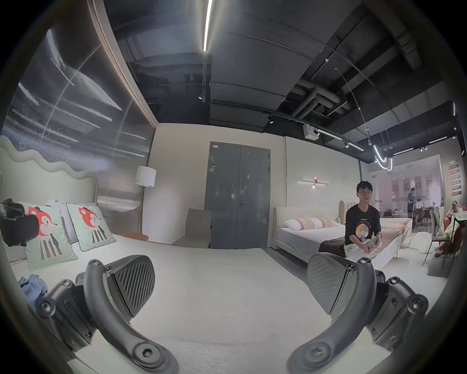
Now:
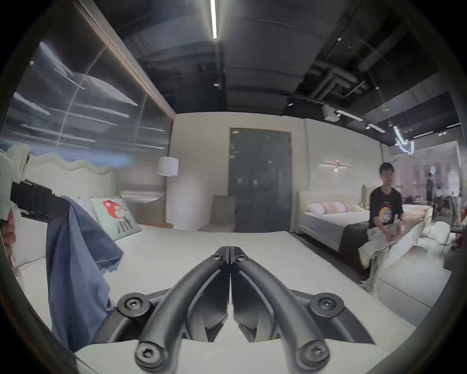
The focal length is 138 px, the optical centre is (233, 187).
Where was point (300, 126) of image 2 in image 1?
[280, 143]
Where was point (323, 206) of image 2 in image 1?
[300, 222]
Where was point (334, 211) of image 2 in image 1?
[311, 227]
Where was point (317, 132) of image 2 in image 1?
[296, 150]
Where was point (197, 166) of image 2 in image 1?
[175, 178]
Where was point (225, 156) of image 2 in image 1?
[204, 169]
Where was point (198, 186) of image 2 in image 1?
[175, 198]
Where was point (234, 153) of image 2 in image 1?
[213, 167]
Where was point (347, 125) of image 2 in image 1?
[326, 143]
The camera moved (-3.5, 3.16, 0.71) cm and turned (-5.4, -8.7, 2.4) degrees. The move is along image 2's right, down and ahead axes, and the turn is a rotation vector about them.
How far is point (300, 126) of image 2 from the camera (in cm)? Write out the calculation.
Same point in image 1: (280, 143)
Lens distortion: too large to triangulate
Depth by eye ≈ 295.4 cm
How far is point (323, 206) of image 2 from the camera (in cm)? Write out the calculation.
Same point in image 1: (300, 222)
Lens distortion: too large to triangulate
Depth by eye ≈ 234.9 cm
